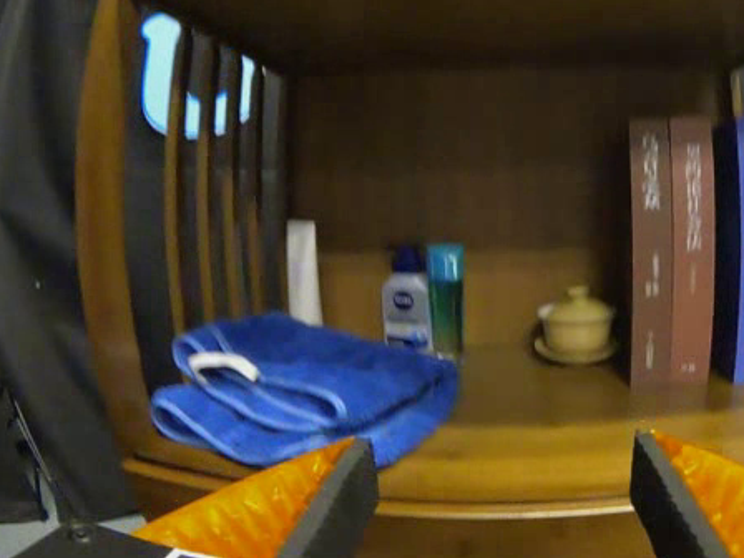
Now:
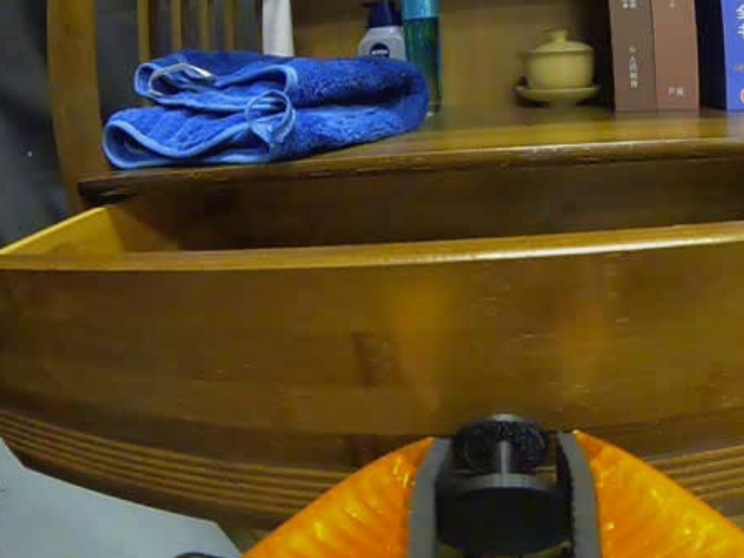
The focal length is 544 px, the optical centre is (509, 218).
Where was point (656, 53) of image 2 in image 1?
[673, 337]
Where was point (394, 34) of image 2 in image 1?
[418, 284]
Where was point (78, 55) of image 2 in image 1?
[115, 341]
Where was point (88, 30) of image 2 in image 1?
[121, 313]
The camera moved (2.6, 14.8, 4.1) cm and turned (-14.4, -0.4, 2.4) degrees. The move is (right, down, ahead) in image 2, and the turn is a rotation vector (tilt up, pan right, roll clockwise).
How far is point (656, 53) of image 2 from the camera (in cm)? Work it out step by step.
Same point in image 1: (673, 337)
Lens distortion: too large to triangulate
Estimated depth ≈ 41.7 cm
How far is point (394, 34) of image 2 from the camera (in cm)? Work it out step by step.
Same point in image 1: (418, 284)
Lens distortion: too large to triangulate
Estimated depth ≈ 50.4 cm
